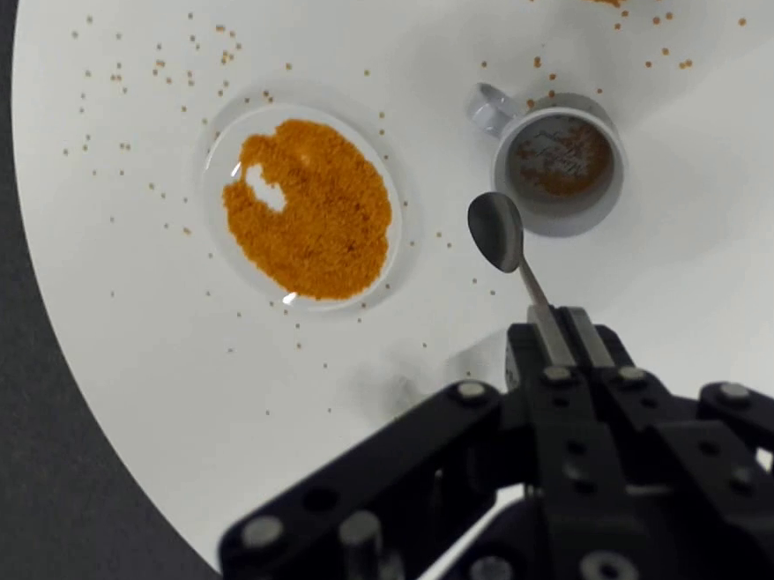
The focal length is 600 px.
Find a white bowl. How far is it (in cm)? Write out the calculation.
Pixel: (258, 122)
Edge pixels: (217, 139), (386, 274)
Size in pixels = √((386 − 217)² + (274 − 139)²) = 216 px
True size ≈ 18.9 cm
Depth = focal length × true size ÷ size in pixels = 600 × 18.9 ÷ 216 = 52.5 cm
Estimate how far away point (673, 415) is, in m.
0.115
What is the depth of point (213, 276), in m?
0.600
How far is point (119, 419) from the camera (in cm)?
70.8
